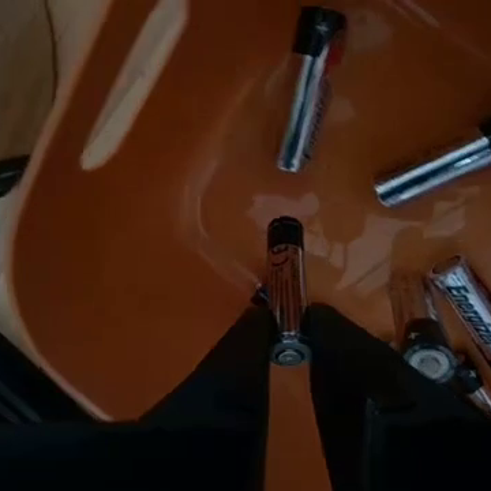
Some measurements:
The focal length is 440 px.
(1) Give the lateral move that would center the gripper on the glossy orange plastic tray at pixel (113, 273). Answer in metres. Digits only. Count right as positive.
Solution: -0.050
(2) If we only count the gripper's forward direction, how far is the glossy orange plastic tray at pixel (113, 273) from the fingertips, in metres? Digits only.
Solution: 0.032
